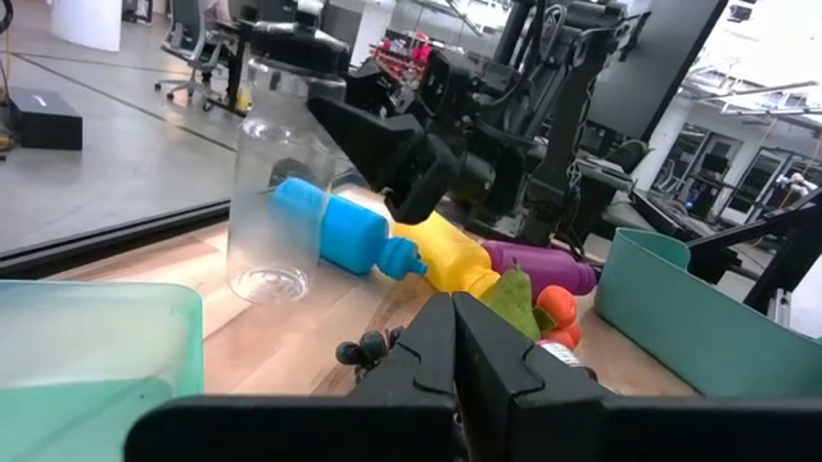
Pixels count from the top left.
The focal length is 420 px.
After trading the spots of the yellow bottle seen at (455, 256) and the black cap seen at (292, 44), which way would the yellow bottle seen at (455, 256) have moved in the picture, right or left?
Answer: Left
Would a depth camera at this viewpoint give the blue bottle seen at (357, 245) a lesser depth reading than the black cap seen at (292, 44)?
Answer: No
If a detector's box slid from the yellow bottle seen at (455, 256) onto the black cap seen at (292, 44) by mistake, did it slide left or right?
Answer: Left
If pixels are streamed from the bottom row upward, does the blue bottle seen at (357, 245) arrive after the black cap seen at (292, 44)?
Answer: No
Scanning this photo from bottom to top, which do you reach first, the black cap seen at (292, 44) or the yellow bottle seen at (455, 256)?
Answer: The yellow bottle
